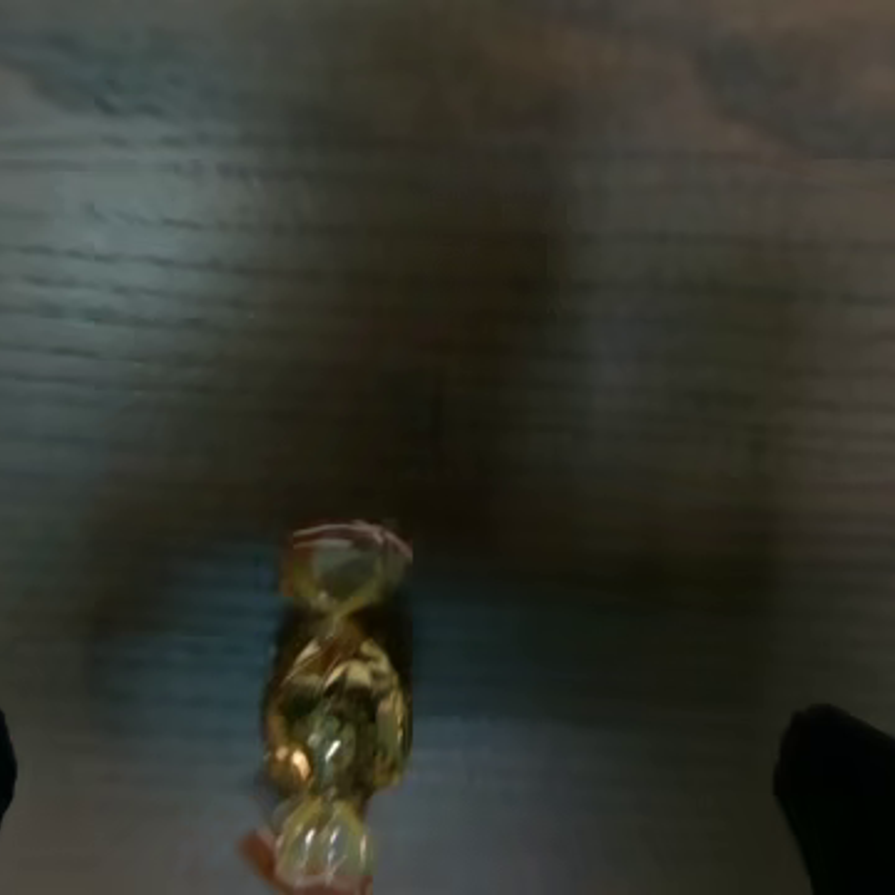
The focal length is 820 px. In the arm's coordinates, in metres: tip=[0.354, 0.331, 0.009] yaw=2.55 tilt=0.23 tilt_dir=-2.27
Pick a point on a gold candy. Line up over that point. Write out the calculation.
Gold candy: pixel (334, 709)
Where the gripper would land: (408, 639)
Offset right in the image ≈ -0.009 m
Offset up in the image ≈ -0.006 m
Image right, in the arm's axes = (cos(yaw), sin(yaw)) = (cos(2.55), sin(2.55)) = (-0.830, 0.558)
Image up, in the arm's axes = (-sin(yaw), cos(yaw)) = (-0.558, -0.830)
Move = offset right * image right + offset up * image up = -0.009 * (-0.830, 0.558) + (-0.006) * (-0.558, -0.830) = (0.011, 0.000) m
Target = tip + move = (0.354, 0.331) + (0.011, 0.000) = (0.365, 0.331) m
Distance to move = sqrt(0.011^2 + 0.000^2) = 0.011 m
Lined up before the move (within 0.02 m)? 0.011 < 0.02, so yes
